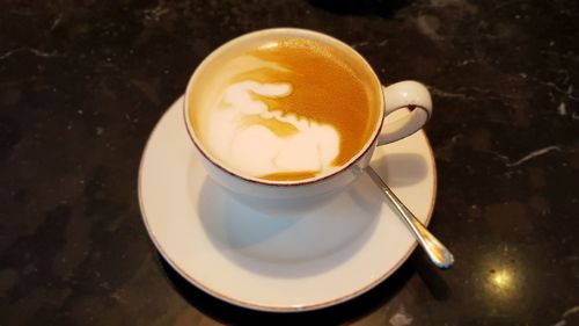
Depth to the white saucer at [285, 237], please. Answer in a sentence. The distance from the camera to the white saucer at [285, 237] is 18.7 in.
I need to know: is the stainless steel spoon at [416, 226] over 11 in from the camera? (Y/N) Y
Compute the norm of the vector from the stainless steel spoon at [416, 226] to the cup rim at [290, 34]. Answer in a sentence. Between the stainless steel spoon at [416, 226] and the cup rim at [290, 34], the distance is 4.8 in.
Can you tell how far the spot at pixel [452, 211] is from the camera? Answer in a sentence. Seen from the camera, the spot at pixel [452, 211] lies at a depth of 19.7 in.
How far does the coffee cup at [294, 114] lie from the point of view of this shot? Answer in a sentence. Measured from the camera, the coffee cup at [294, 114] is 18.4 in away.
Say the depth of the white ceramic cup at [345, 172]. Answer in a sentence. The white ceramic cup at [345, 172] appears at a camera distance of 17.2 in.
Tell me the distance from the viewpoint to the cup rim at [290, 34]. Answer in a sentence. In this image, the depth of the cup rim at [290, 34] is roughly 19.3 in.
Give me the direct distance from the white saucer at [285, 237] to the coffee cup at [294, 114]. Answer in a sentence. The 3D distance between the white saucer at [285, 237] and the coffee cup at [294, 114] comes to 2.5 in.
